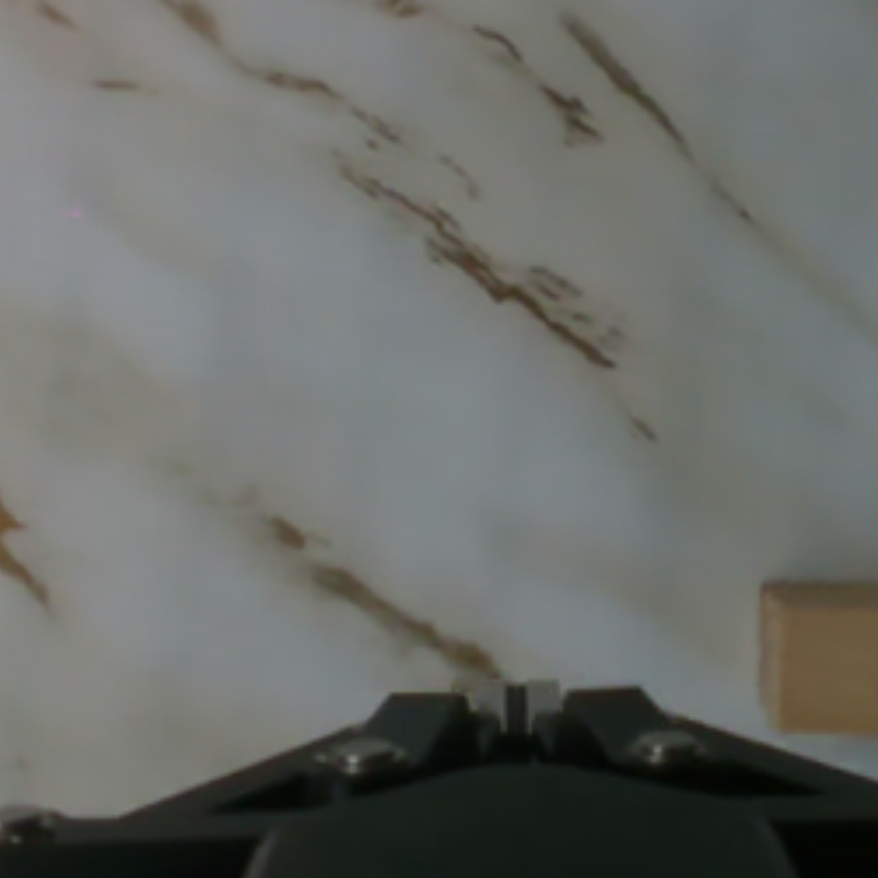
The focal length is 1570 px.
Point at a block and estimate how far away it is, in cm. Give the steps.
Position in the image: (834, 624)
Opposite edges: (830, 731), (836, 584)
Apparent size = sqrt((836 - 830)^2 + (731 - 584)^2) = 147 px
Actual size ≈ 3.4 cm
Distance from the camera = focal length * actual size / apparent size = 1570 * 3.4 / 147 = 36.3 cm
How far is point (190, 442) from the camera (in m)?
0.404
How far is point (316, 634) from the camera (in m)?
0.403
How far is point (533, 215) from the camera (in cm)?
40.6
